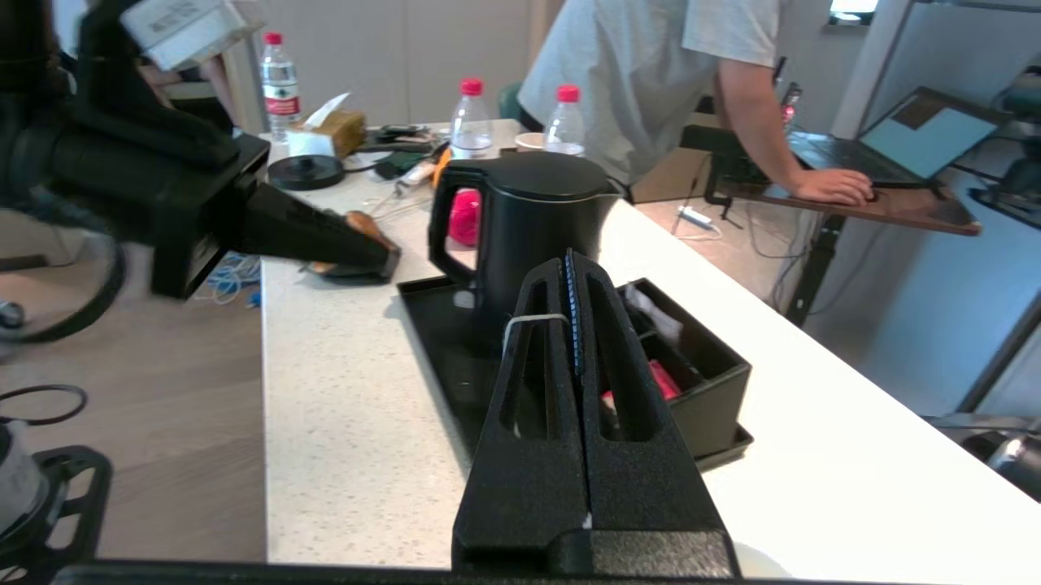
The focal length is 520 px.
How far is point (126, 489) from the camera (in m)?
1.322
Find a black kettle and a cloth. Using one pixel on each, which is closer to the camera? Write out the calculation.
Black kettle: pixel (547, 192), depth ≈ 48.4 cm
Cloth: pixel (638, 51), depth ≈ 108.5 cm
Comparison: 48.4 < 108.5
Closer to the camera: black kettle
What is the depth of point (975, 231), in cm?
102.2
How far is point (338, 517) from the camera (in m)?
0.401
